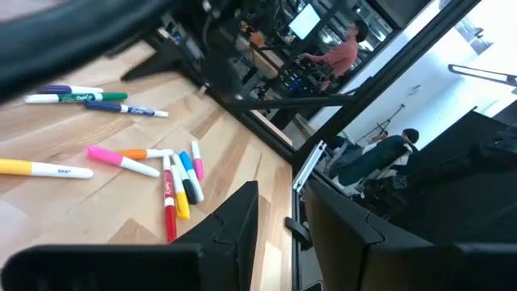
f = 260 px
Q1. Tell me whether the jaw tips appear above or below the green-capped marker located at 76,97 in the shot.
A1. below

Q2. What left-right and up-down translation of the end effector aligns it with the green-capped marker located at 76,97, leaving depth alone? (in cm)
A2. left by 24.8 cm, up by 0.3 cm

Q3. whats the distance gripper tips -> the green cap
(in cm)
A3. 37.0 cm

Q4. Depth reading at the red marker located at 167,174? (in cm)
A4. 35.1 cm

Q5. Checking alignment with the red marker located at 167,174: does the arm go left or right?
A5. left

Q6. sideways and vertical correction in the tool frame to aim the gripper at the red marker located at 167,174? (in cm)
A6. left by 13.5 cm, down by 9.8 cm

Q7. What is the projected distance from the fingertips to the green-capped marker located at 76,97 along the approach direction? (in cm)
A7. 23.8 cm

